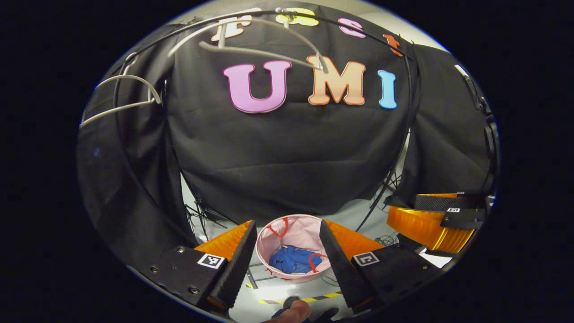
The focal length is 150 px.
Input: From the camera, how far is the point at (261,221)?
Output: 101.1 centimeters
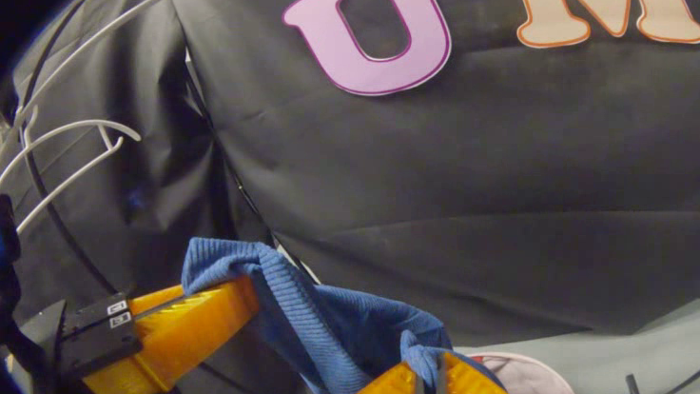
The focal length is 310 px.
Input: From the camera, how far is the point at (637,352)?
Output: 51.4 centimeters
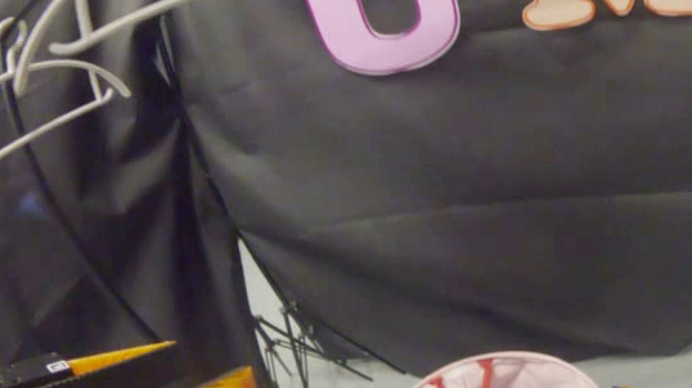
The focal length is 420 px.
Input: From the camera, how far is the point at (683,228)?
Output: 58.2 centimeters
